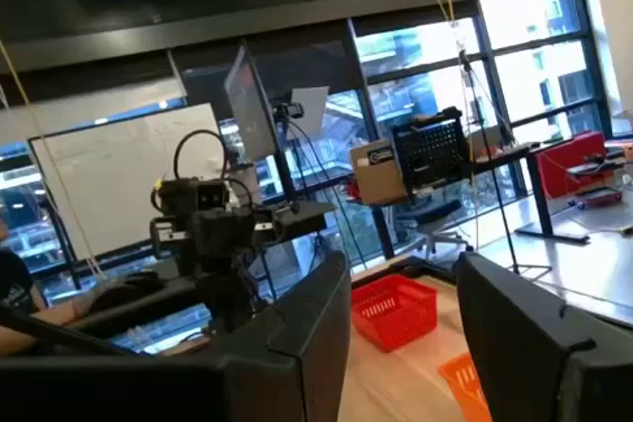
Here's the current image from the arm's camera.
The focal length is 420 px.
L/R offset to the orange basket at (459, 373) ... Right: 3.1in.
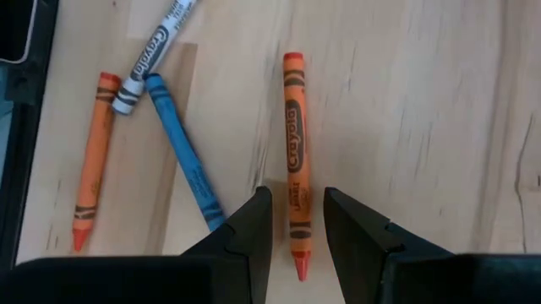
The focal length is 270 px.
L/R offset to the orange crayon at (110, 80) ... Left: 3.7in.
